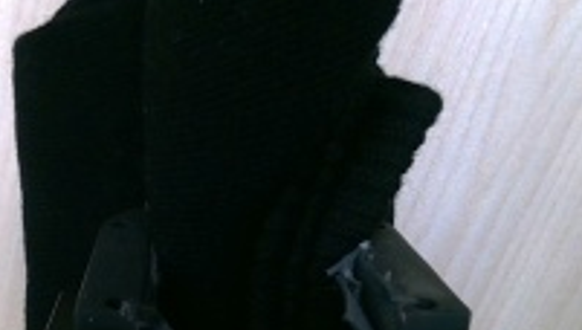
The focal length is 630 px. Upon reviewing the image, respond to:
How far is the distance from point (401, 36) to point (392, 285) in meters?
0.13

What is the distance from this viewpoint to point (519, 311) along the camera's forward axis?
205 mm

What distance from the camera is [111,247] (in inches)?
3.66

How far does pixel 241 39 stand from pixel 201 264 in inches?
1.24

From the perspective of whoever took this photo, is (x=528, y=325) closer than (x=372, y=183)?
No

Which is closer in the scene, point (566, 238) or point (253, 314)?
point (253, 314)

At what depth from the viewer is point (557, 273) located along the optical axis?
204 millimetres

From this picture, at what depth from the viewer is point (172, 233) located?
89 millimetres

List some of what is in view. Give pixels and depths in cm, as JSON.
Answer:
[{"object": "black sock", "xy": [256, 99], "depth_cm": 8.5}]

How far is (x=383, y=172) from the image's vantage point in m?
0.09

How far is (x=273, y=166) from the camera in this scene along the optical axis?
0.09 meters

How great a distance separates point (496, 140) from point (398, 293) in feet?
0.43

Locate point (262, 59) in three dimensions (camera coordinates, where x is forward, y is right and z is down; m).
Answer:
(0.085, -0.004, -0.014)

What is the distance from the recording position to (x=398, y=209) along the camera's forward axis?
0.20 meters

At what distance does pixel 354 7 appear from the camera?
8.5 cm

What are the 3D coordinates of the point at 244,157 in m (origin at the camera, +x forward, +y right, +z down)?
(0.087, -0.007, -0.001)

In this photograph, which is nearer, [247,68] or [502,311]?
[247,68]

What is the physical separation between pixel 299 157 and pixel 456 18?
0.13 m
